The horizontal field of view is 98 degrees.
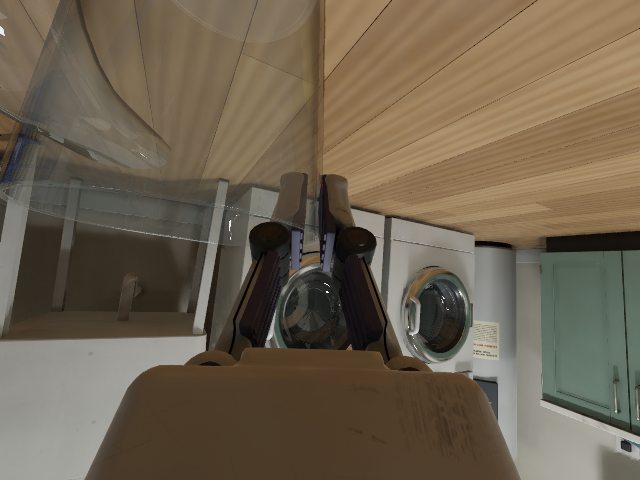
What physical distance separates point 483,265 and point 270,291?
1953 millimetres

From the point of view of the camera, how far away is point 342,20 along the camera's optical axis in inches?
12.90

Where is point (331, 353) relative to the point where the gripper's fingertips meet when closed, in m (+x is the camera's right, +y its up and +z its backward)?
(0.006, -0.040, 0.073)

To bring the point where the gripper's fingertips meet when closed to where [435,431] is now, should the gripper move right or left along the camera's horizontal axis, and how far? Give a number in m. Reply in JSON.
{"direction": "right", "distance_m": 0.024}

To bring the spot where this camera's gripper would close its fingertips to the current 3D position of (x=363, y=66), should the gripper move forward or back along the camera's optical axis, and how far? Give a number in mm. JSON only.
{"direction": "forward", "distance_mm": 261}

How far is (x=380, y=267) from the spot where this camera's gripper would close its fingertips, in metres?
1.107

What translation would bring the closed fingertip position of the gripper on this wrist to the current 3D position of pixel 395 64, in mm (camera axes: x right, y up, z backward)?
(109, 231, -252)

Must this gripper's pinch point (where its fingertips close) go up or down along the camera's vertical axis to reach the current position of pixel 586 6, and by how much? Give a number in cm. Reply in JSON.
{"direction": "up", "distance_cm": 22.9}

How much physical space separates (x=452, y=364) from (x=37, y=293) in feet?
6.124

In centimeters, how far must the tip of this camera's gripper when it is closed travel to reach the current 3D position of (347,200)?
2.0

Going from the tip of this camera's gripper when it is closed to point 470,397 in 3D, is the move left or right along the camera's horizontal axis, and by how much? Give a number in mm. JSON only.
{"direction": "right", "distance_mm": 32}

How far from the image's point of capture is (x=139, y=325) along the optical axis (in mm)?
931

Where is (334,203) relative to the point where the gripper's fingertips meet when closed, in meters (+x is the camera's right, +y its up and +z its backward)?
(0.010, 0.001, 0.017)

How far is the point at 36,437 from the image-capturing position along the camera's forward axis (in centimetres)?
67.7

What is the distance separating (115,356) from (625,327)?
1.871m

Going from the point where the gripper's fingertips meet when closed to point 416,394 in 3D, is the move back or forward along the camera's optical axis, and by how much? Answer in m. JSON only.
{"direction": "back", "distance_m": 0.083}

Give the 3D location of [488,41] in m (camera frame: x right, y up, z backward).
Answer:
(0.207, 0.243, -0.339)

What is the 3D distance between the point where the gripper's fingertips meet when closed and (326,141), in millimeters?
535

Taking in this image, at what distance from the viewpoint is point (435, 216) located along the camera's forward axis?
4.065 ft

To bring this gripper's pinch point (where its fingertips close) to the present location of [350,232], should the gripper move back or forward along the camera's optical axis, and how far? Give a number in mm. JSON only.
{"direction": "back", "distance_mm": 31}
